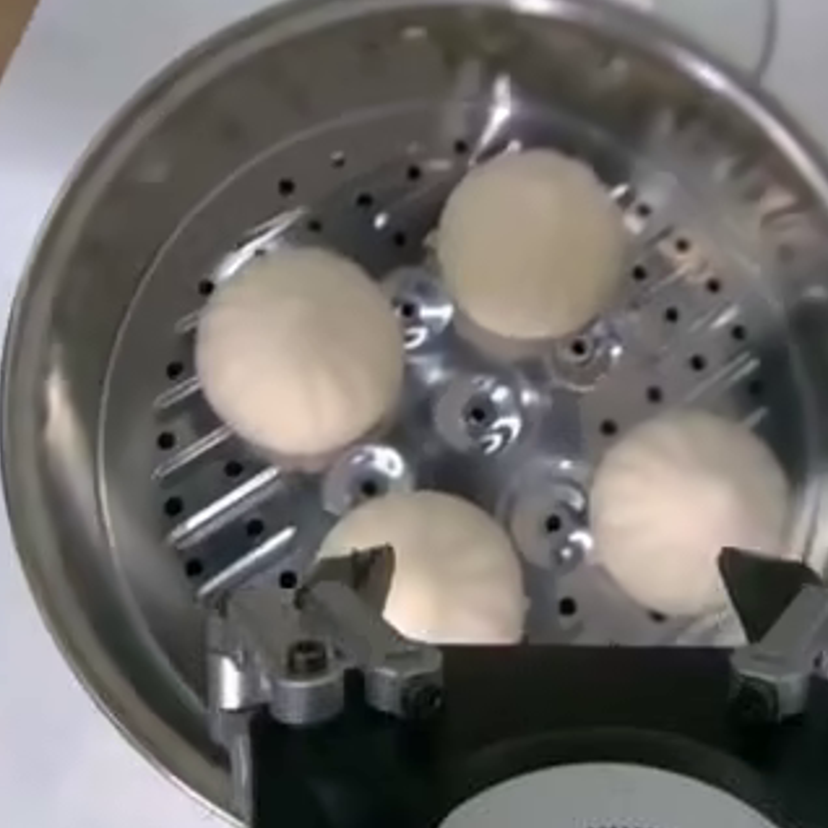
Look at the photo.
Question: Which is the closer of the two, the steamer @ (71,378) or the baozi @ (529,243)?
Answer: steamer

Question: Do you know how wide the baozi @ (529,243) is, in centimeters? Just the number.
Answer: 7

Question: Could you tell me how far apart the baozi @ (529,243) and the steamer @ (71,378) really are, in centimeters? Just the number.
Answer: 17

